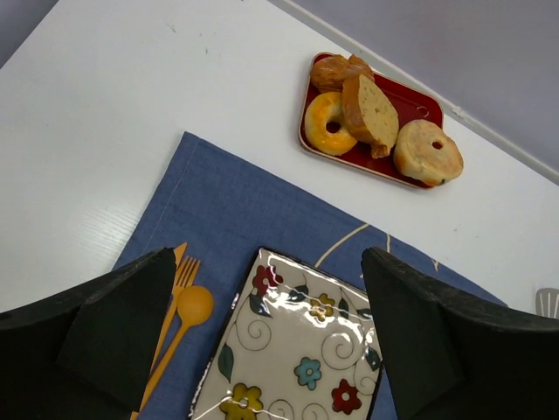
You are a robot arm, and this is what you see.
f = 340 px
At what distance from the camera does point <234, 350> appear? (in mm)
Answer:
391
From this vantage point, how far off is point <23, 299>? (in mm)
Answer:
345
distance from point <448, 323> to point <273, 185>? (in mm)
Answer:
387
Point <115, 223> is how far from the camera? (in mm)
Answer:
387
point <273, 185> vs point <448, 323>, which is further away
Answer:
point <273, 185>
